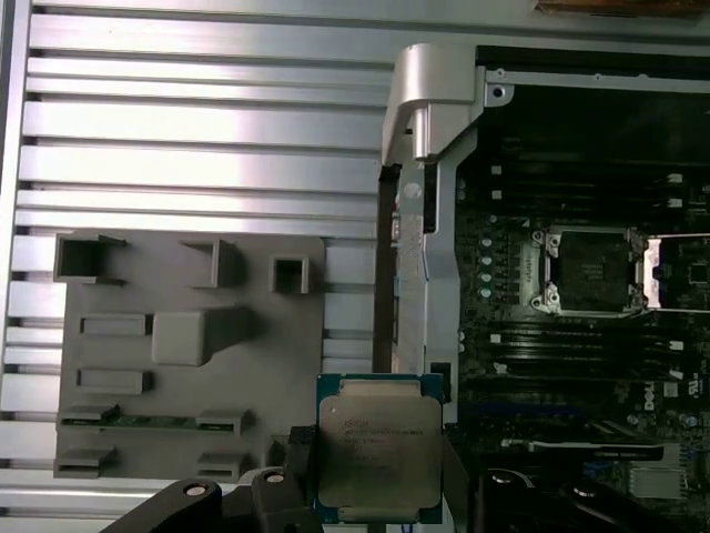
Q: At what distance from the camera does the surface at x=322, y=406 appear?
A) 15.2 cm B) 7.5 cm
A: A
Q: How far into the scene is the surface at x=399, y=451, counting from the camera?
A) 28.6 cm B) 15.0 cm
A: B
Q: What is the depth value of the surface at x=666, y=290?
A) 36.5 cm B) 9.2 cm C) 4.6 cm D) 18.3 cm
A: A
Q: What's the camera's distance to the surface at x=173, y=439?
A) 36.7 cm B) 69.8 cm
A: A
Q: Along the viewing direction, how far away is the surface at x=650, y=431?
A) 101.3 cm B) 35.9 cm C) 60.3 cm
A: B
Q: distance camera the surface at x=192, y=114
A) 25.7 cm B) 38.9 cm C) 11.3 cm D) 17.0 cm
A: B
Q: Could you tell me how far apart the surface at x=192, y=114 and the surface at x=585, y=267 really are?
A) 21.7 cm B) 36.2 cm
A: B
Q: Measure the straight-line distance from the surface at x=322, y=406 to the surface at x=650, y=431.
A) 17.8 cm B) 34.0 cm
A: B
